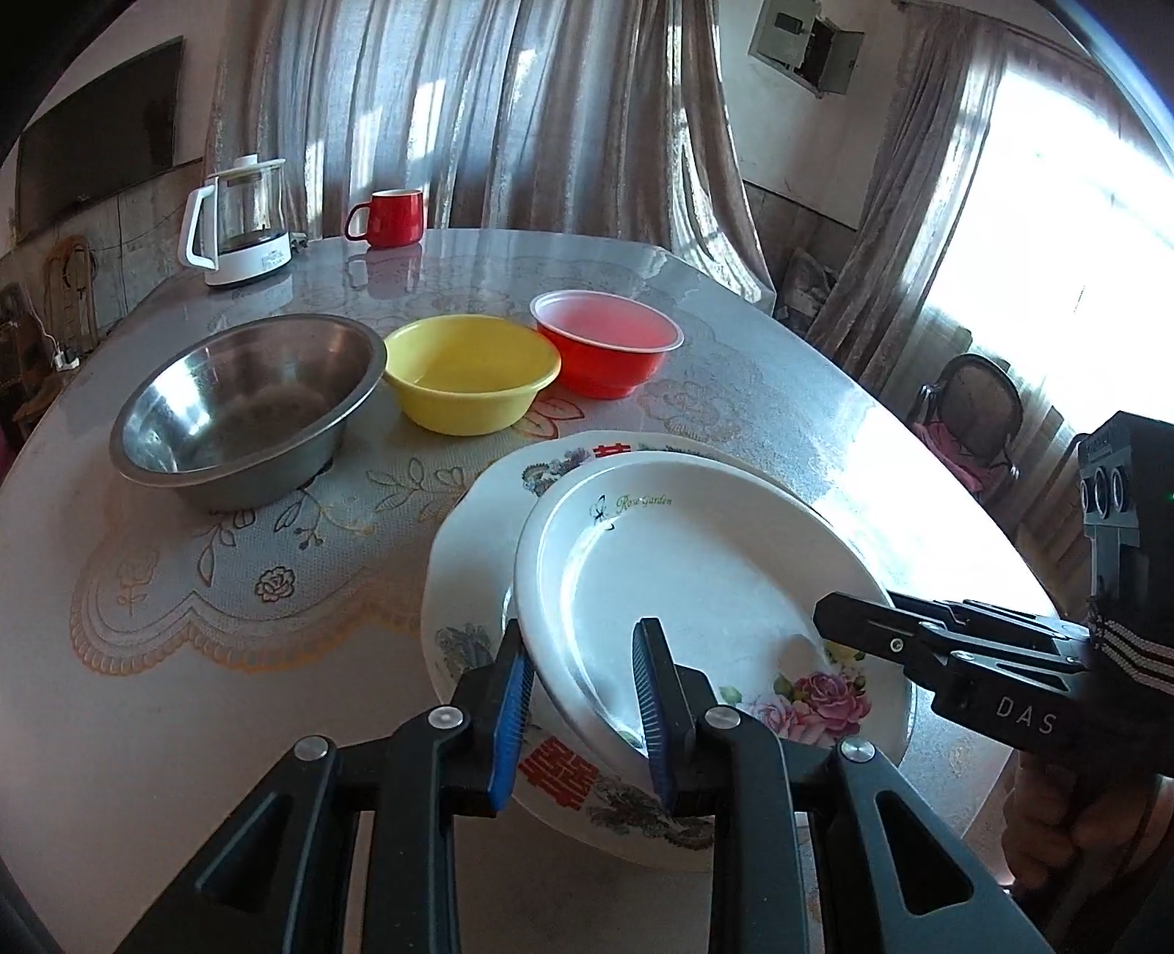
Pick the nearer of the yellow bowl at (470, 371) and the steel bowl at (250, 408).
The steel bowl is nearer the lens.
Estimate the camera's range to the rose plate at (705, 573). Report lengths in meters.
Roughly 0.169 meters from the viewpoint.
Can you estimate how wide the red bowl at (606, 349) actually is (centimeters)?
Probably around 8.6 centimeters.
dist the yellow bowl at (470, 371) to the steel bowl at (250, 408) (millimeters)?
Somewhere around 158 millimeters.
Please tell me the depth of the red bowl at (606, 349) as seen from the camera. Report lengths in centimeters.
It's 27.3 centimeters away.
